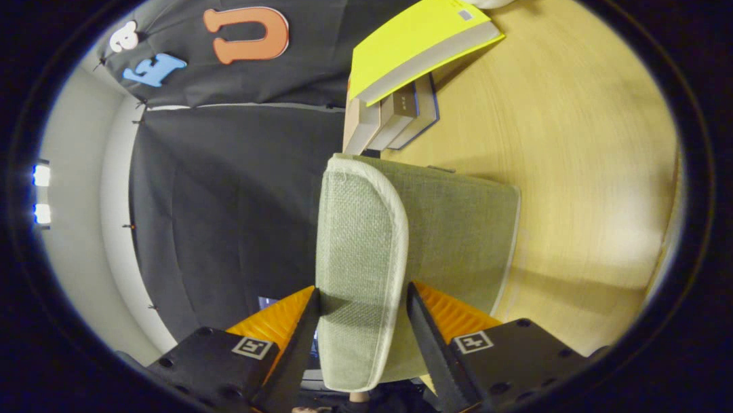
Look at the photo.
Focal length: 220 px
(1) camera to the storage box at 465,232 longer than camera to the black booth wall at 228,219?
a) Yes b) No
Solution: b) No
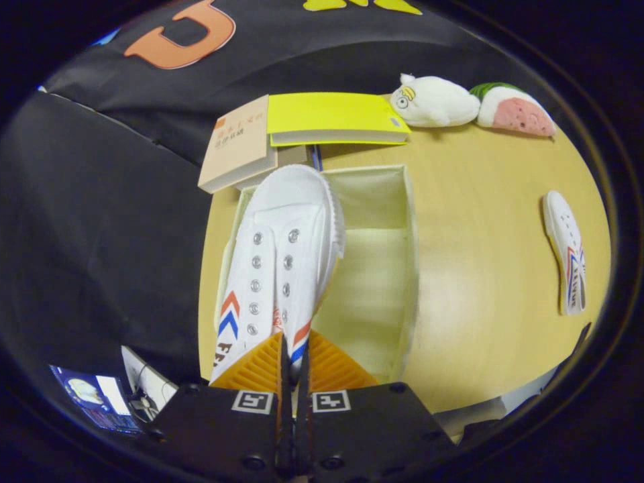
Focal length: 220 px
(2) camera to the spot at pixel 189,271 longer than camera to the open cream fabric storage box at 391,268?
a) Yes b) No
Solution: a) Yes
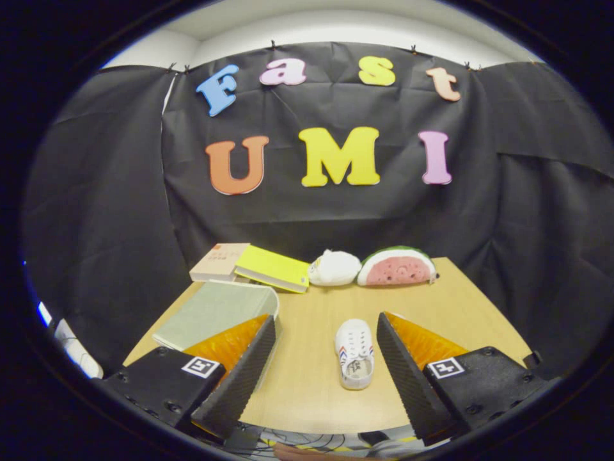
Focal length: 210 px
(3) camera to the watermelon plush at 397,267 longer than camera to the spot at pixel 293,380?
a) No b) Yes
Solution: b) Yes
